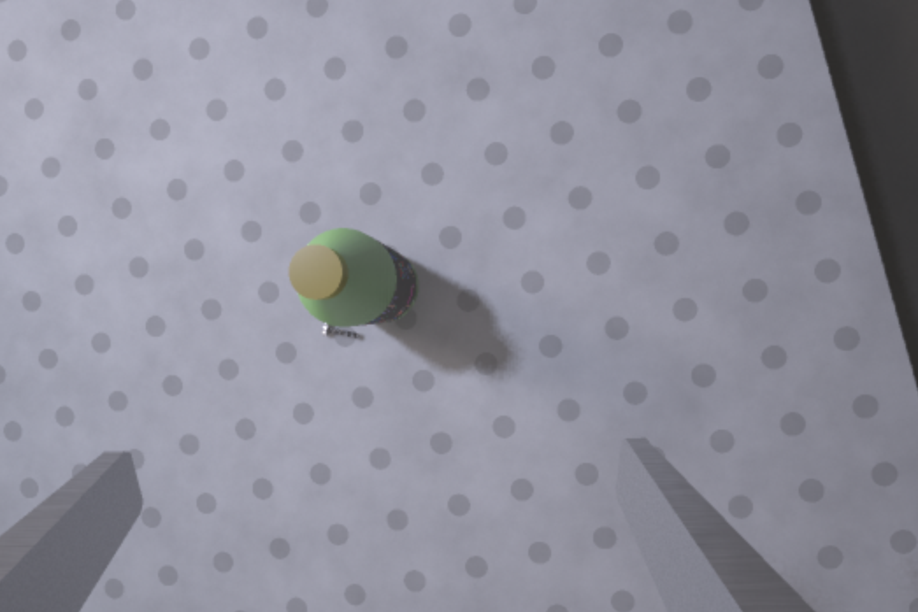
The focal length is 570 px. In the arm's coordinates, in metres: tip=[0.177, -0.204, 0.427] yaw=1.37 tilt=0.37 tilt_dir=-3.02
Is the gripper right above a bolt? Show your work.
Bolt: pixel (337, 332)
Where the gripper would land: (470, 345)
Gap right in the picture ≈ -0.113 m
Gap up in the picture ≈ 0.014 m
Picture right, in the arm's axes = (cos(yaw), sin(yaw)) = (cos(1.37), sin(1.37)) = (0.199, 0.980)
Picture up, in the arm's axes = (-sin(yaw), cos(yaw)) = (-0.980, 0.199)
Move = gap right × picture right + gap up × picture up = -0.113 × (0.199, 0.980) + 0.014 × (-0.980, 0.199) = (-0.036, -0.108) m
Goal = tip + move = (0.177, -0.204) + (-0.036, -0.108) = (0.141, -0.312) m
Length of the move = √((-0.036)² + (-0.108)²) = 0.114 m
Lined up (within 0.02 m)? 0.114 ≥ 0.02, so no
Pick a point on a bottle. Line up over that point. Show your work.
Bottle: pixel (355, 277)
Where the gripper would land: (470, 345)
Gap right in the picture ≈ -0.059 m
Gap up in the picture ≈ 0.050 m
Picture right, in the arm's axes = (cos(yaw), sin(yaw)) = (cos(1.37), sin(1.37)) = (0.199, 0.980)
Picture up, in the arm's axes = (-sin(yaw), cos(yaw)) = (-0.980, 0.199)
Move = gap right × picture right + gap up × picture up = -0.059 × (0.199, 0.980) + 0.050 × (-0.980, 0.199) = (-0.061, -0.048) m
Goal = tip + move = (0.177, -0.204) + (-0.061, -0.048) = (0.116, -0.252) m
Length of the move = √((-0.061)² + (-0.048)²) = 0.078 m
Lined up before the move (within 0.02 m)? 0.078 ≥ 0.02, so no
